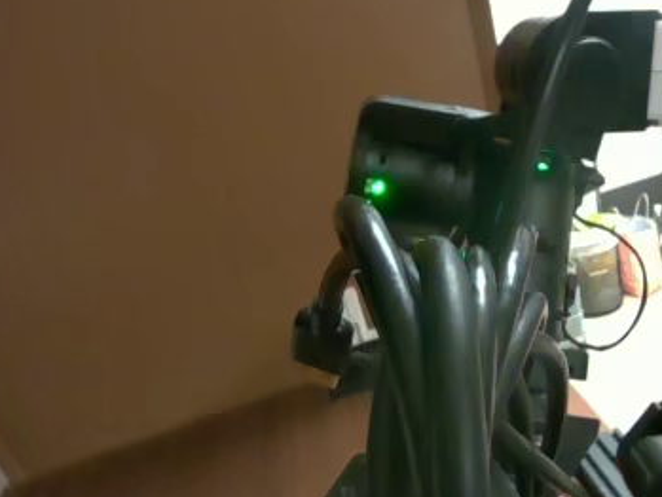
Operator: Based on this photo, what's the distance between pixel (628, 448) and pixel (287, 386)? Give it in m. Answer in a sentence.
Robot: As the crow flies, pixel (628, 448) to pixel (287, 386) is 0.637 m.
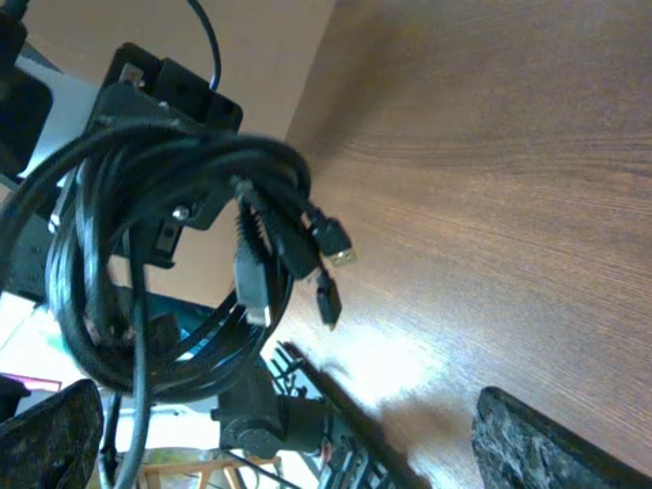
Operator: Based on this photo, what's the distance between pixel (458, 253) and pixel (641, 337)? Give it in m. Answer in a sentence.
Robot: As the crow flies, pixel (458, 253) to pixel (641, 337) is 0.187 m.
